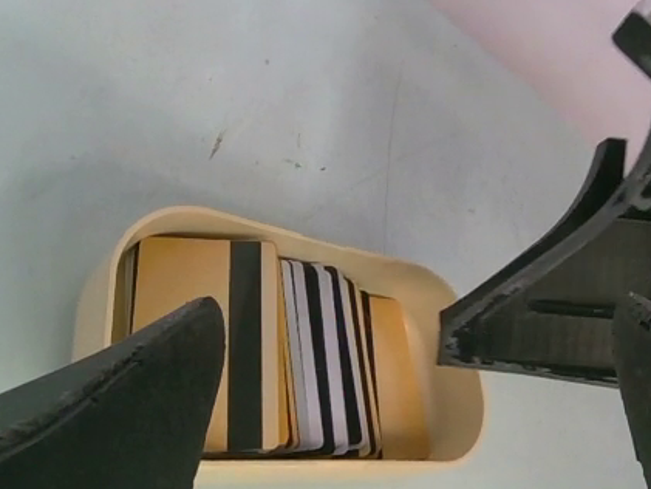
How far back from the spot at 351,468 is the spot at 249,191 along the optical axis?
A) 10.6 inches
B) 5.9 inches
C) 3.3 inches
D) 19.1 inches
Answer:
C
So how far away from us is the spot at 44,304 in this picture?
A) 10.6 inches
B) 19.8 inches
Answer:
A
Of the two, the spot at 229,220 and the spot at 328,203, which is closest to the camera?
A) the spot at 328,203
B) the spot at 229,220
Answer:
B
